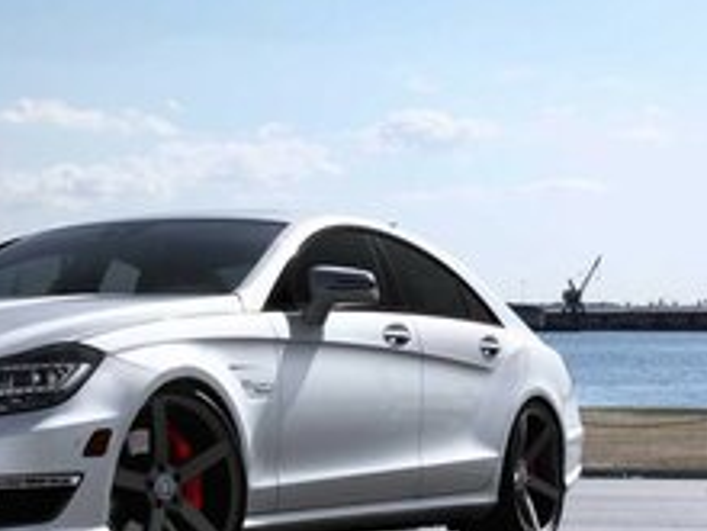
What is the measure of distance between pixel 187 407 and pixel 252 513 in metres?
0.62

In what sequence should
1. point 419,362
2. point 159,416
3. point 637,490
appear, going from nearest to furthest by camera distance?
1. point 159,416
2. point 419,362
3. point 637,490

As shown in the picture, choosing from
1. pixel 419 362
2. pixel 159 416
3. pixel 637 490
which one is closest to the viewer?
pixel 159 416

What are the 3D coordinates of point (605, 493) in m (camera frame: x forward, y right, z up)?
(18.76, 2.16, -1.96)

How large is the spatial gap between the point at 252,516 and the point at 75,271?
1.53 m

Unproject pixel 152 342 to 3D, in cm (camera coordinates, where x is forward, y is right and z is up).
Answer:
(857, -79, -30)

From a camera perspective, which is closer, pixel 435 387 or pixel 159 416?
pixel 159 416

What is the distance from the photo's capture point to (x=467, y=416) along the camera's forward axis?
35.0 feet

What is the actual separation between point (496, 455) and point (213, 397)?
248 cm

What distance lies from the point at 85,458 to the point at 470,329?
319 centimetres

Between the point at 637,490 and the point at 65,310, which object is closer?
the point at 65,310

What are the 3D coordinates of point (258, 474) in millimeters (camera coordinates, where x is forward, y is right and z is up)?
(9031, -392, -864)

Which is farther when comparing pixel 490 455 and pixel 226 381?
pixel 490 455

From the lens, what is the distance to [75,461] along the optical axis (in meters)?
8.12

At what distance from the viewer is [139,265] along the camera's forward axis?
383 inches

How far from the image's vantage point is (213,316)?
29.6 ft

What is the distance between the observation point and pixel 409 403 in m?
10.2

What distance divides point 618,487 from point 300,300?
11.2 m

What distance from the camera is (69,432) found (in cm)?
810

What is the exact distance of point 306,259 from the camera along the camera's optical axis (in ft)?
32.7

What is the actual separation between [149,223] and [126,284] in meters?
0.52

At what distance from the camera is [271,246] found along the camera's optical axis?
31.9ft

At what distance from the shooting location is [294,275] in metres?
9.78
